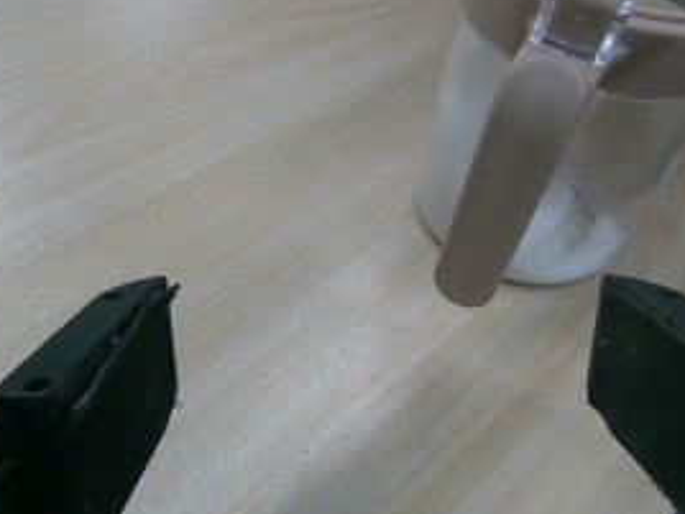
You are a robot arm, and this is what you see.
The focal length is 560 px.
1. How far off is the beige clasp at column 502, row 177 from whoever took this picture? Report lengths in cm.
approx. 12.5 cm
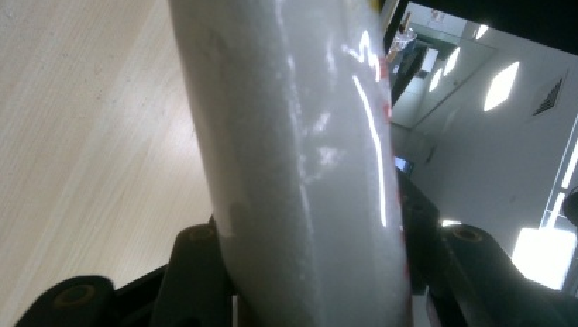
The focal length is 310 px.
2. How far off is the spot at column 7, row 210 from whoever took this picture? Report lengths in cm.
approx. 16.7 cm
